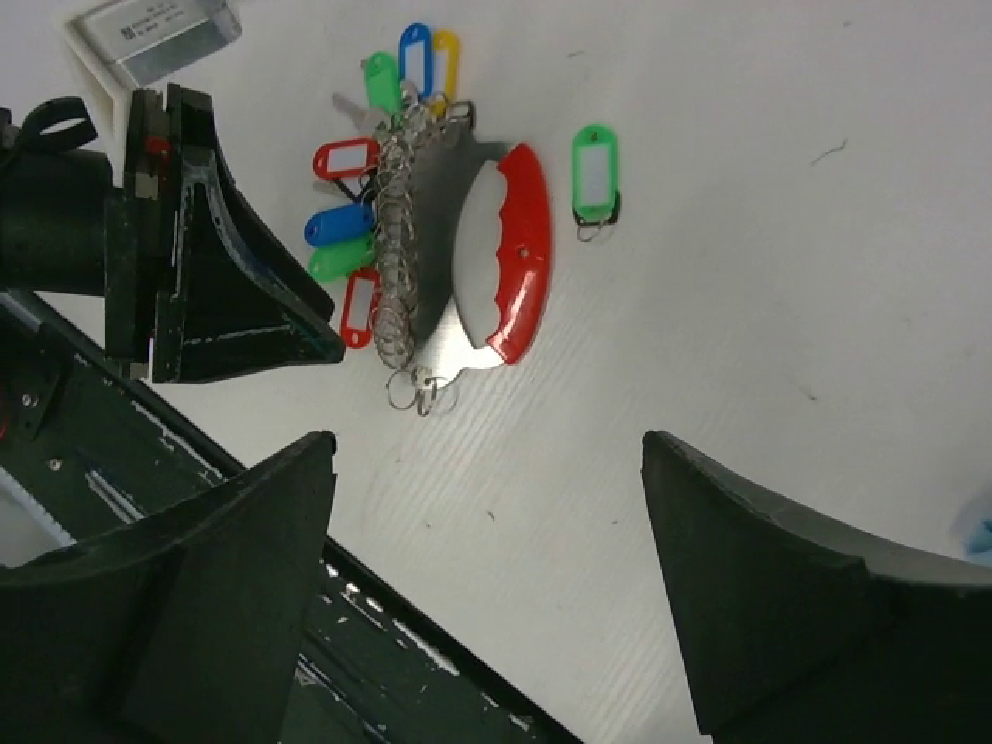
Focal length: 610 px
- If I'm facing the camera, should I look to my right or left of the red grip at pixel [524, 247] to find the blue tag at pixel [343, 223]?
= right
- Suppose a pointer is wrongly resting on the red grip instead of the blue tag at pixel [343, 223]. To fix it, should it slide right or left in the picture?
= left
